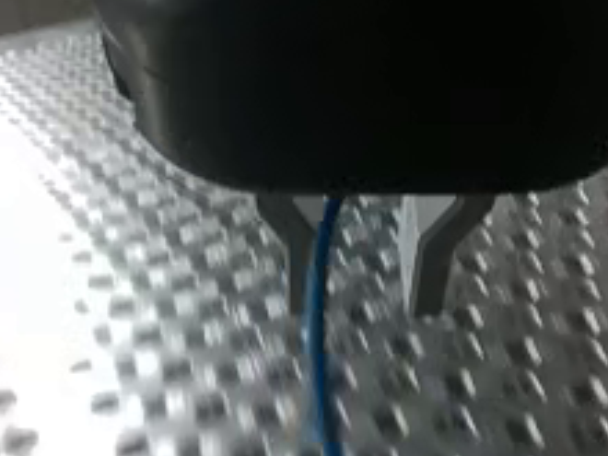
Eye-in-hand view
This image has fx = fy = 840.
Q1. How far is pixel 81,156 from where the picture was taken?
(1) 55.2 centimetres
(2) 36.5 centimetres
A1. (2)

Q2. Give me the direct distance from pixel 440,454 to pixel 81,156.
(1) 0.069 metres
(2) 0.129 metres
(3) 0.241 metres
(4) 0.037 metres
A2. (3)

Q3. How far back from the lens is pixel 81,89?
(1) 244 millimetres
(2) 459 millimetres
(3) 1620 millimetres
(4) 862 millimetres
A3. (2)

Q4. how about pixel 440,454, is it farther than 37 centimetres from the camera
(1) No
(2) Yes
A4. (1)

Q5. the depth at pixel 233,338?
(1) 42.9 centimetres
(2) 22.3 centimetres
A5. (2)

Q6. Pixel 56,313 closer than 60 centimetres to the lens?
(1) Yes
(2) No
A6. (1)

